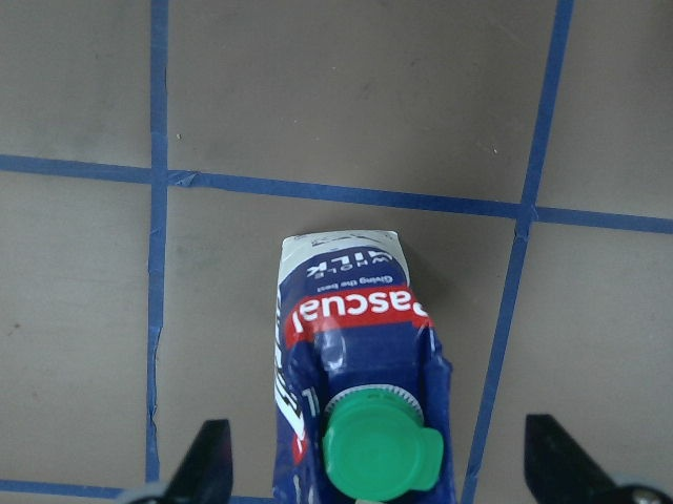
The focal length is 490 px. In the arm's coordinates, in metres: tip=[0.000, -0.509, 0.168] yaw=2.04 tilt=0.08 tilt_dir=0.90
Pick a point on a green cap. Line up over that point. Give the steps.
Green cap: pixel (380, 449)
Where the gripper would land: (374, 427)
Error right in the picture ≈ -0.001 m
Error up in the picture ≈ 0.005 m, ignoring height (the point only appears below the landing spot because of the viewpoint)
Picture right, in the arm's axes = (cos(yaw), sin(yaw)) = (cos(2.04), sin(2.04)) = (-0.452, 0.892)
Picture up, in the arm's axes = (-sin(yaw), cos(yaw)) = (-0.892, -0.452)
Move = error right × picture right + error up × picture up = -0.001 × (-0.452, 0.892) + 0.005 × (-0.892, -0.452) = (-0.004, -0.003) m
Target = tip + move = (0.000, -0.509) + (-0.004, -0.003) = (-0.004, -0.512) m
Length of the move = √((-0.004)² + (-0.003)²) = 0.005 m
Lined up before the move (within 0.02 m)? 0.005 < 0.02, so yes
